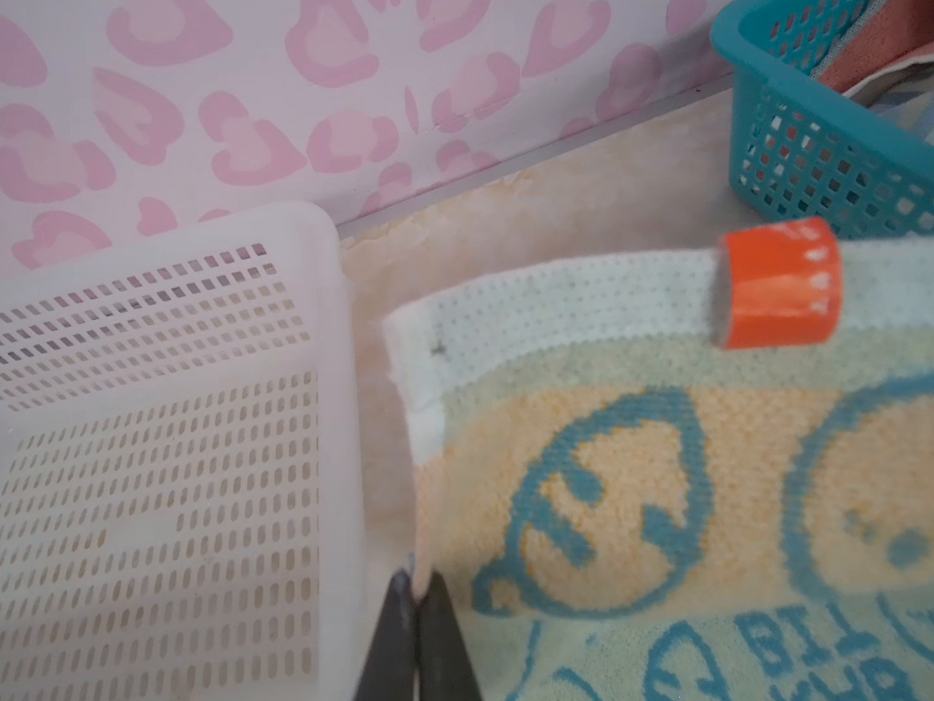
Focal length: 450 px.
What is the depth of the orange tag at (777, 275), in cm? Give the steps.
True span ≈ 1.9 cm
Endpoints: (775, 224), (782, 346)
Span in the image = √((782 − 775)² + (346 − 224)²) = 122 px
Depth = focal length × true span / span in the image = 450 × 1.9 / 122 = 7.0 cm
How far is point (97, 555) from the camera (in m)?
0.284
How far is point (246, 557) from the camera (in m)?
0.263
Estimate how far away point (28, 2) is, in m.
0.251
